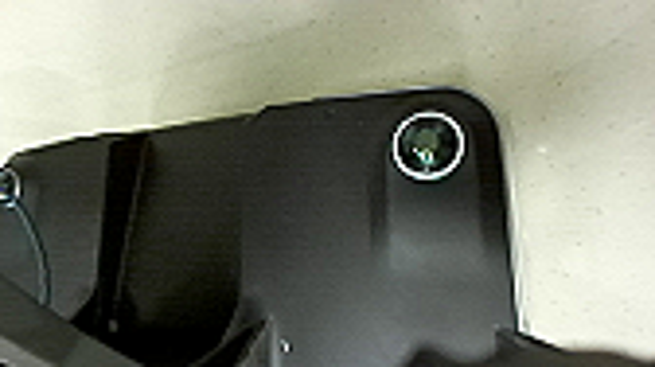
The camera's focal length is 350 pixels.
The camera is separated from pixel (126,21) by 0.781 metres.
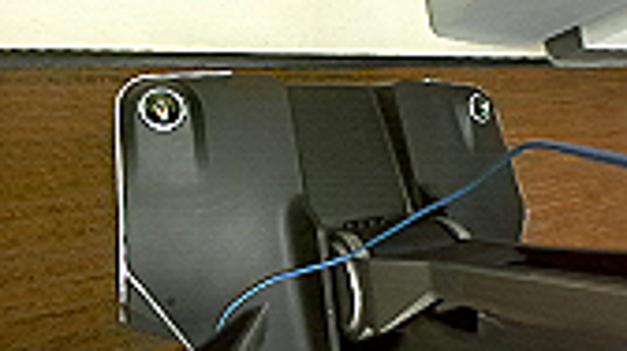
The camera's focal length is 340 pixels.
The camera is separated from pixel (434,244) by 0.405 metres.
